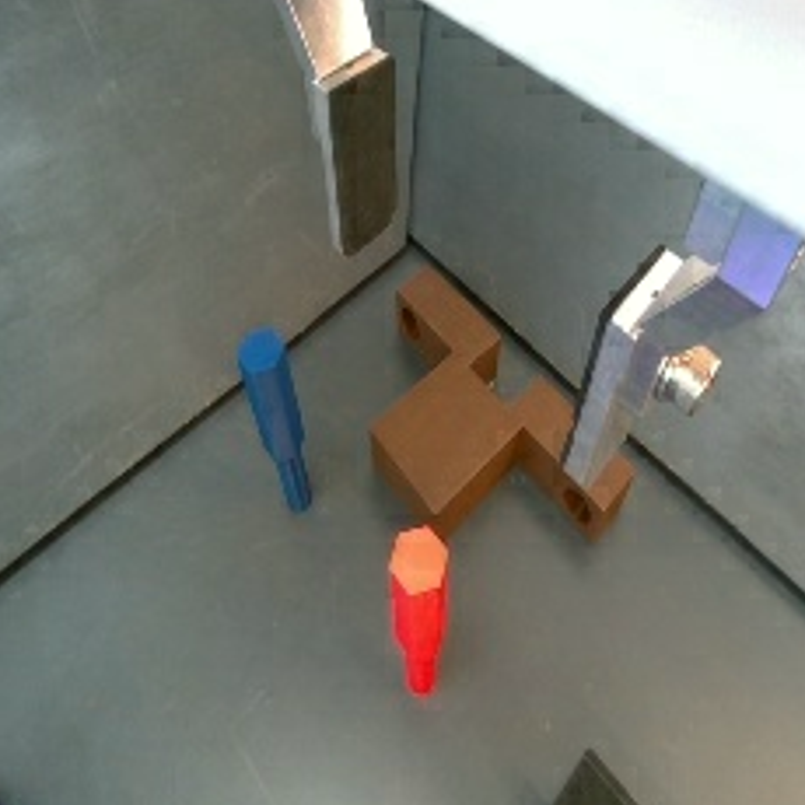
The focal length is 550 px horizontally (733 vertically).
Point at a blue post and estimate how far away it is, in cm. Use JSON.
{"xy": [260, 355], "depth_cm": 25.6}
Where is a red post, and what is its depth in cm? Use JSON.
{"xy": [418, 565], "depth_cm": 20.6}
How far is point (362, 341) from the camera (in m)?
0.399
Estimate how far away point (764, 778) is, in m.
0.265
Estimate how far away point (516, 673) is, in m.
0.288
